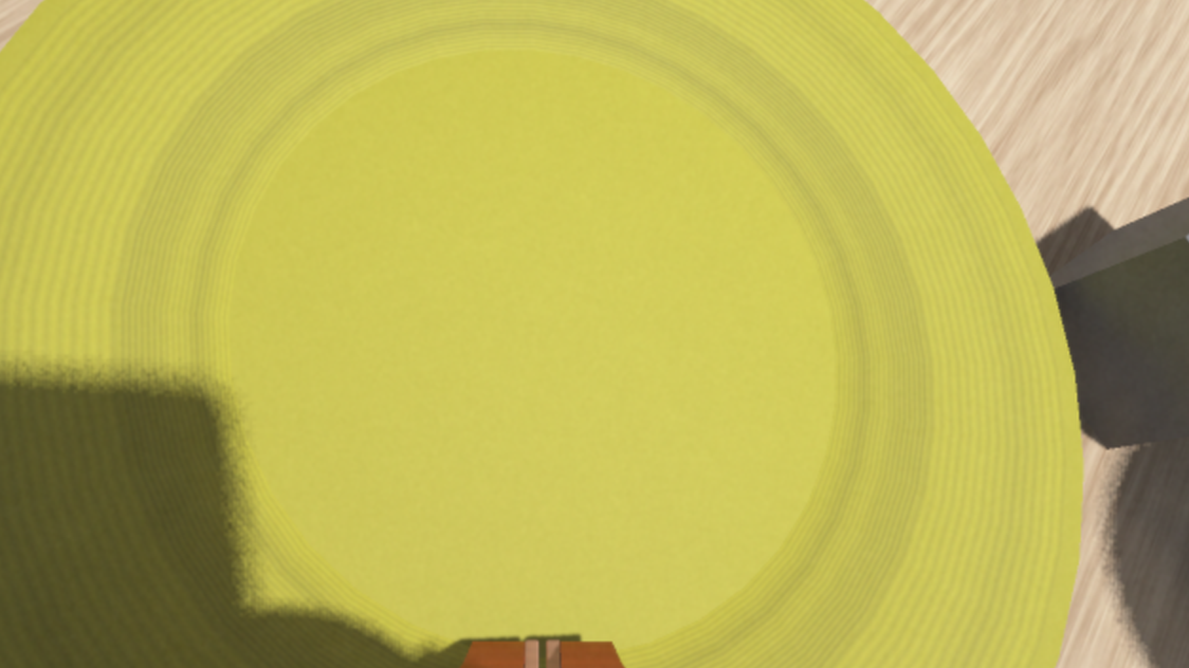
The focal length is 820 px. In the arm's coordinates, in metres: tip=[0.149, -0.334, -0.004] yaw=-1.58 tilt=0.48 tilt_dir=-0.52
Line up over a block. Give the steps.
Block: at (1150, 325)
Spot straight below the gripper: (534, 653)
Gap right in the image ≈ 0.100 m
Gap up in the image ≈ 0.047 m
Image right, in the arm's axes = (cos(yaw), sin(yaw)) = (cos(-1.58), sin(-1.58)) = (-0.009, -1.000)
Image up, in the arm's axes = (-sin(yaw), cos(yaw)) = (1.000, -0.009)
Move = gap right × image right + gap up × image up = 0.100 × (-0.009, -1.000) + 0.047 × (1.000, -0.009) = (0.046, -0.100) m
Target = tip + move = (0.149, -0.334) + (0.046, -0.100) = (0.195, -0.434) m
Distance to move = √(0.046² + (-0.100)²) = 0.110 m
Lined up already (within 0.02 m)? 0.110 ≥ 0.02, so no
